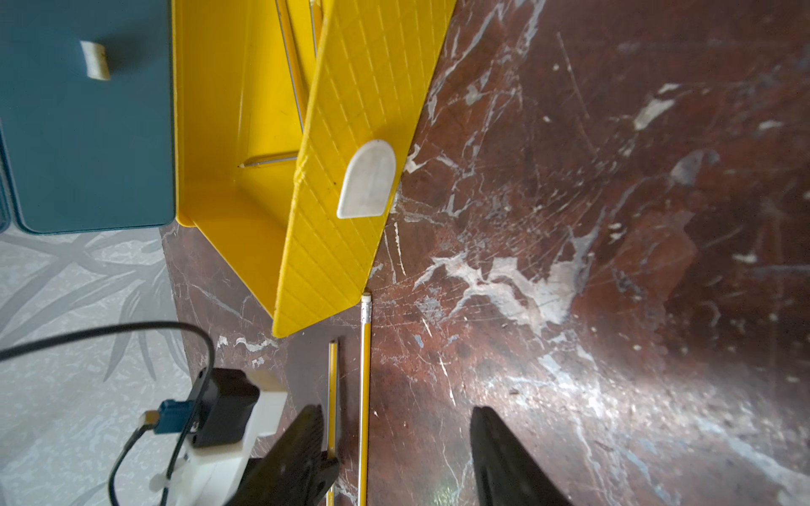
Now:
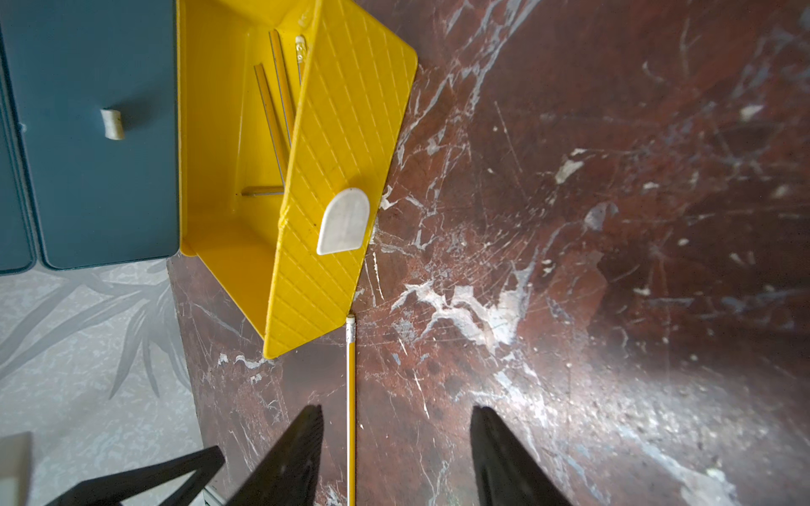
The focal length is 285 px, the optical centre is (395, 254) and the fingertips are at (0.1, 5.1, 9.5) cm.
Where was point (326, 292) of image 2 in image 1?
[342, 265]
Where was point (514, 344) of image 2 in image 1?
[566, 324]
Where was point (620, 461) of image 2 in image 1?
[697, 458]
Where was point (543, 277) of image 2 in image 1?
[609, 245]
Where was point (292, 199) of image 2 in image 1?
[311, 147]
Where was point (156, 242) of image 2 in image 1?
[149, 208]
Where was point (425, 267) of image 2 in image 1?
[457, 237]
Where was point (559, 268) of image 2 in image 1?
[632, 233]
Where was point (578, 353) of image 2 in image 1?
[650, 334]
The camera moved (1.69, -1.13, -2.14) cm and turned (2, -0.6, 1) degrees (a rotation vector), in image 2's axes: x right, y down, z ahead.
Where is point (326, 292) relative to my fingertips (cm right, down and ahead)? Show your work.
Match in image 1: (342, 265)
Lens distortion: small
With the camera's turn undone = (342, 265) rotated by (-2, 0.6, -1) degrees = (345, 276)
Parallax in x = 345 - 326 = 19 px
Pixels from centre = 345 - 395 = -50 px
Depth = (focal length · move right - pixels from centre · move ahead) / parallax = (285 · 1.69 - (-50) · (-2.14)) / 19 = (481.65 - 107) / 19 = 374.65 / 19 = 19.7 cm
Right of the camera = (x - centre x) · depth / focal length = (326 - 395) · 19.7 / 285 = -4.8 cm
Down from the camera = (y - centre y) · depth / focal length = (292 - 254) · 19.7 / 285 = 2.6 cm
From the fingertips = (right, down, depth) - fingertips = (-4.8, 2.6, 19.7) - (0.1, 5.1, 9.5) = (-4.9, -2.5, 10.2) cm
Between the fingers? no
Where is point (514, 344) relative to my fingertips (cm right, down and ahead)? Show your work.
Match in image 1: (566, 324)
Lens distortion: small
With the camera's turn undone = (566, 324) rotated by (-2, 0.6, -1) degrees = (573, 332)
Parallax in x = 573 - 514 = 59 px
Pixels from centre = 573 - 395 = 178 px
Depth = (focal length · move right - pixels from centre · move ahead) / parallax = (285 · 1.69 - 178 · (-2.14)) / 59 = (481.65 - (-380.92)) / 59 = 862.57 / 59 = 14.6 cm
Right of the camera ≈ 6.1 cm
Down from the camera ≈ 4.3 cm
From the fingertips = (right, down, depth) - fingertips = (6.1, 4.3, 14.6) - (0.1, 5.1, 9.5) = (6.0, -0.8, 5.1) cm
Between the fingers? no
